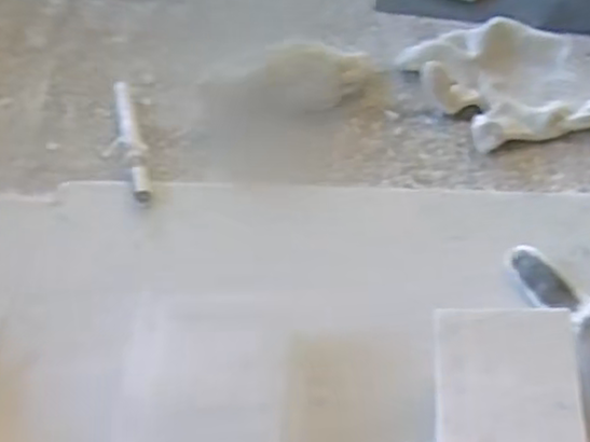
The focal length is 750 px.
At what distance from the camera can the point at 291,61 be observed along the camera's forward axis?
2.044 feet

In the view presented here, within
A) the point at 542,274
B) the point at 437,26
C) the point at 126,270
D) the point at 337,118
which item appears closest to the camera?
the point at 542,274

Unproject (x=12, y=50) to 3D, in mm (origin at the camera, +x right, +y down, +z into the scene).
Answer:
(-262, -159, 749)

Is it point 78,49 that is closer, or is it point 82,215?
point 82,215

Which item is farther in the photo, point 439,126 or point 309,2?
point 309,2

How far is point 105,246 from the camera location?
1.919ft

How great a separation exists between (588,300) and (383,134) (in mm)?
219

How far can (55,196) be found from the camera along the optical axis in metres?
0.624

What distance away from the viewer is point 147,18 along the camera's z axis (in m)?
0.753

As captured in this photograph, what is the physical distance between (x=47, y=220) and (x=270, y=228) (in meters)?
0.177

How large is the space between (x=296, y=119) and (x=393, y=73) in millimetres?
99

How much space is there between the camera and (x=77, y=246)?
58.9 centimetres

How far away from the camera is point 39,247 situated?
59.4 cm

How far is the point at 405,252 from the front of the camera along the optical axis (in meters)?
0.539

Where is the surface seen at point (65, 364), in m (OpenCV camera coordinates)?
(-0.155, 0.099, 0.525)

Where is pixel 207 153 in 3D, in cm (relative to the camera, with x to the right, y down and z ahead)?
(-7.0, -5.5, 63.2)

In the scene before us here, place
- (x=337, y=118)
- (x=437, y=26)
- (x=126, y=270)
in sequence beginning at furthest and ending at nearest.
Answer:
(x=437, y=26) > (x=337, y=118) > (x=126, y=270)

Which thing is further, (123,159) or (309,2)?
(309,2)

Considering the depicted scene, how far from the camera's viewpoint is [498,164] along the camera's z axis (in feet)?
1.903

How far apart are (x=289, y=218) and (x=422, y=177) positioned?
0.110 metres

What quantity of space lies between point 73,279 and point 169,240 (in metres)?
0.074

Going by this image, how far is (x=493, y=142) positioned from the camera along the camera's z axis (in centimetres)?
57.5

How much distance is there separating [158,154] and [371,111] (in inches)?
7.08
